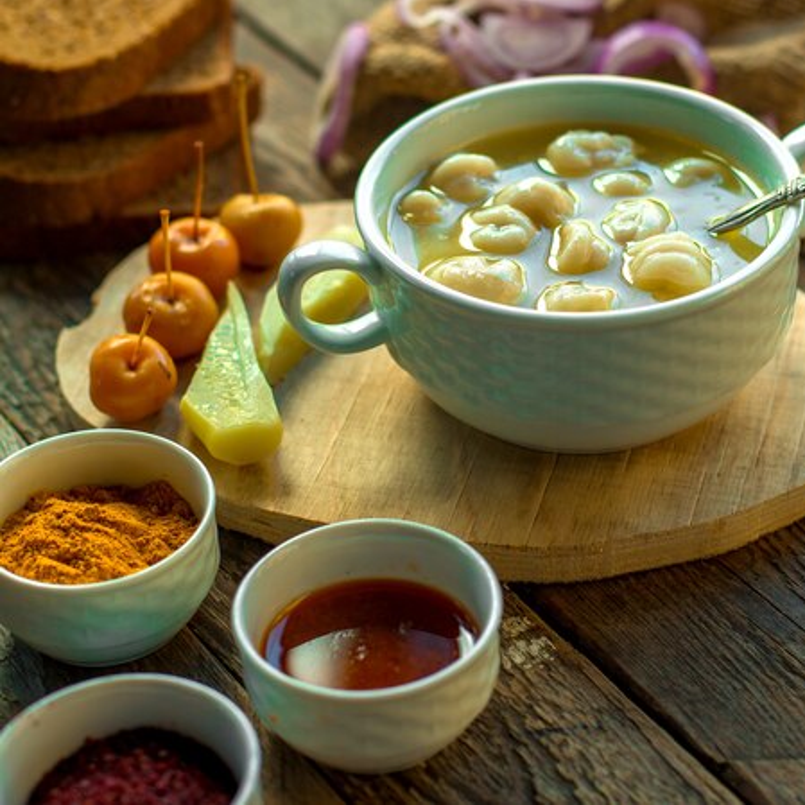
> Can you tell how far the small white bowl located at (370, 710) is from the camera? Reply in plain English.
Somewhere near 0.646 m.
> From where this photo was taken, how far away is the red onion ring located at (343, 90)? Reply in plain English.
0.941 m, roughly.
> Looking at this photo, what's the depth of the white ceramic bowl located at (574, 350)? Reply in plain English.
It's about 0.713 m away.
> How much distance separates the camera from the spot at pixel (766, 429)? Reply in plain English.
The camera is 0.768 m from the spot at pixel (766, 429).
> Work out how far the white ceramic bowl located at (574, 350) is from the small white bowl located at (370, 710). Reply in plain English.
Just about 0.121 m.
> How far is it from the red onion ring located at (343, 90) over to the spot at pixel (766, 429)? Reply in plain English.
Around 0.248 m.
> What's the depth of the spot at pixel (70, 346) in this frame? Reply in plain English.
Looks like 0.816 m.
